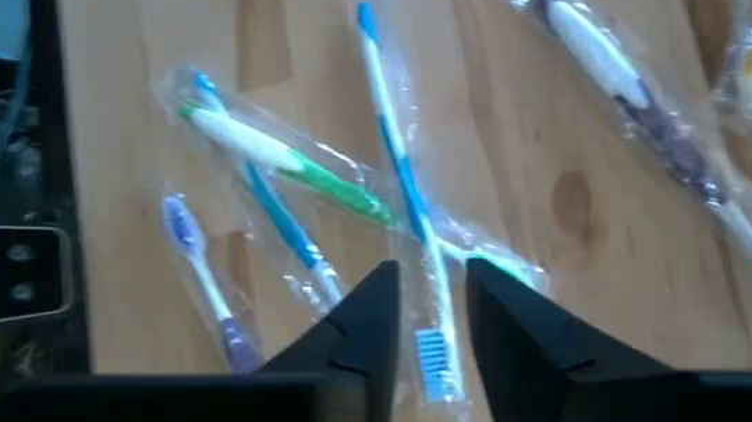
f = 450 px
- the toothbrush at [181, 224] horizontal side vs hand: left
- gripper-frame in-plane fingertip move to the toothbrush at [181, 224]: left by 11.8 centimetres / down by 3.6 centimetres
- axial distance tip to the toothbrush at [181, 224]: 10.8 centimetres
